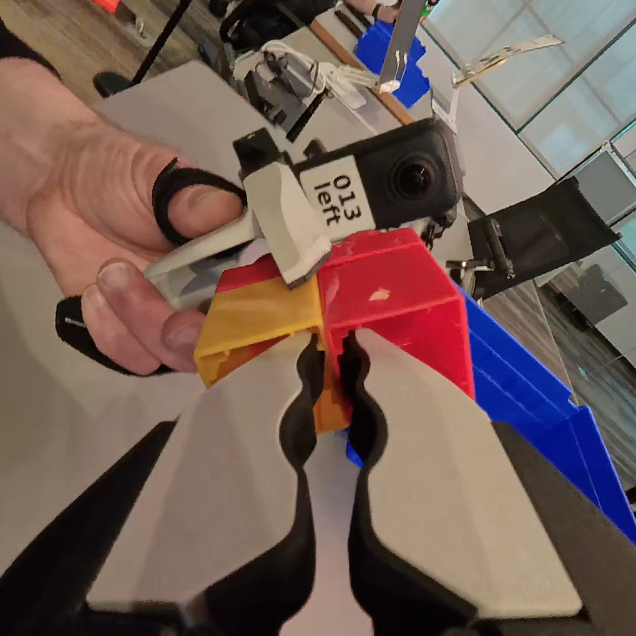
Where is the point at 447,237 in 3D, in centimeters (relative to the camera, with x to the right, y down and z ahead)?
(35.4, -20.7, 136.8)

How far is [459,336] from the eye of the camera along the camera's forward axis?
0.430 ft

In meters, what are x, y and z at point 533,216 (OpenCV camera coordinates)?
(0.637, -0.287, 1.487)

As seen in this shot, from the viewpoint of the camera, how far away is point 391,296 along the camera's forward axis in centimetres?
13.1

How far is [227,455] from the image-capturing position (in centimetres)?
8.6

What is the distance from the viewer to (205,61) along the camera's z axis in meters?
2.911

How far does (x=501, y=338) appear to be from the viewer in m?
0.538

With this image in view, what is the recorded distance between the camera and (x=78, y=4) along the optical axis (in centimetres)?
237.5

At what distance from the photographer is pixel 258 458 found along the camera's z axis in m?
0.085

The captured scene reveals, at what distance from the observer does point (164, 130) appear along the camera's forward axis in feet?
1.734

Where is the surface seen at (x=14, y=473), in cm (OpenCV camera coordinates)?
(-14.1, 7.4, 23.3)

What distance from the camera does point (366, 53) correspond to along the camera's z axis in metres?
1.889
